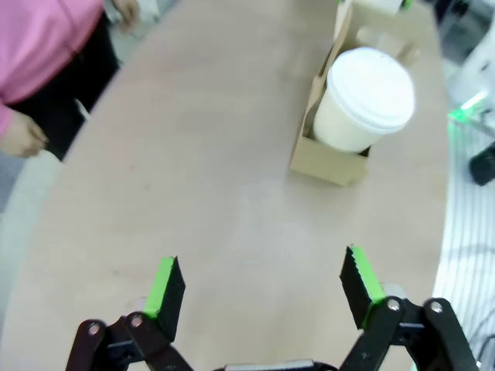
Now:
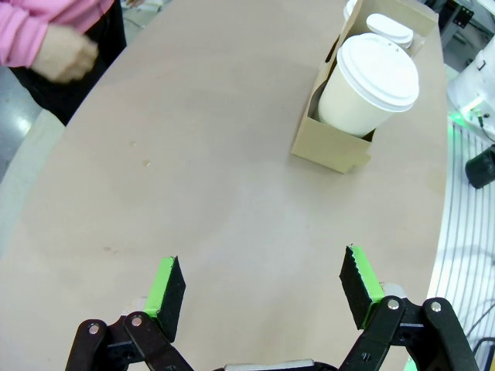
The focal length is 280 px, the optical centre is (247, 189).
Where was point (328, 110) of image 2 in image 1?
[322, 130]
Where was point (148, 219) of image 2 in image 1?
[155, 242]
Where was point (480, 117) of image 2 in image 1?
[481, 113]
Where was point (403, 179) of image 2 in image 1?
[403, 187]
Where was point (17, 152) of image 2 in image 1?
[24, 169]
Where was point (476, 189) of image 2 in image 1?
[481, 186]
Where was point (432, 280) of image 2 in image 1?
[437, 281]
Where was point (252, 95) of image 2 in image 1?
[249, 112]
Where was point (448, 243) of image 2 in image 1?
[453, 243]
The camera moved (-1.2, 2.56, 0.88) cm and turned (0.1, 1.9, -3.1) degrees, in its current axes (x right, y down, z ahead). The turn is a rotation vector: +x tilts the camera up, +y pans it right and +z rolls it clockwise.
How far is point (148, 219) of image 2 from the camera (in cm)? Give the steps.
Match in image 1: (155, 242)
Lens distortion: small
With the camera's turn undone = (155, 242) rotated by (-0.1, -1.9, 3.1) degrees = (142, 238)
Disparity in y = 238 - 219 = 19 px
Pixels from centre = 238 - 189 = 49 px
Depth = (focal length * move down - pixels from centre * move ahead) / disparity = (280 * 2.56 - 49 * 0.88) / 19 = (716.8 - 43.12) / 19 = 673.68 / 19 = 35.5 cm
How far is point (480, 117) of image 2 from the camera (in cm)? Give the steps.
Match in image 1: (481, 113)
Lens distortion: too large to triangulate
Estimated depth ≈ 59.0 cm
